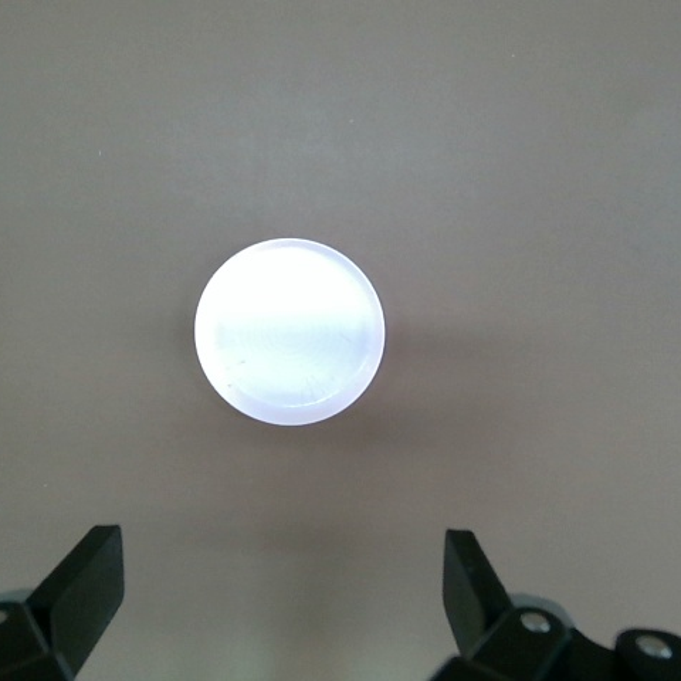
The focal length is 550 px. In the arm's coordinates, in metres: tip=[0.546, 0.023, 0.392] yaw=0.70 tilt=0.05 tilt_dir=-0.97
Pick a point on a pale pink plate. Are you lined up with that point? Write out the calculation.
Pale pink plate: at (291, 331)
Where the gripper would land: (311, 337)
Gap right in the picture ≈ -0.020 m
Gap up in the picture ≈ 0.006 m
Picture right, in the arm's axes = (cos(yaw), sin(yaw)) = (cos(0.70), sin(0.70)) = (0.765, 0.644)
Picture up, in the arm's axes = (-sin(yaw), cos(yaw)) = (-0.644, 0.765)
Move = gap right × picture right + gap up × picture up = -0.020 × (0.765, 0.644) + 0.006 × (-0.644, 0.765) = (-0.019, -0.008) m
Target = tip + move = (0.546, 0.023) + (-0.019, -0.008) = (0.527, 0.015) m
Distance to move = √((-0.019)² + (-0.008)²) = 0.021 m
Lined up (within 0.02 m)? 0.021 ≥ 0.02, so no
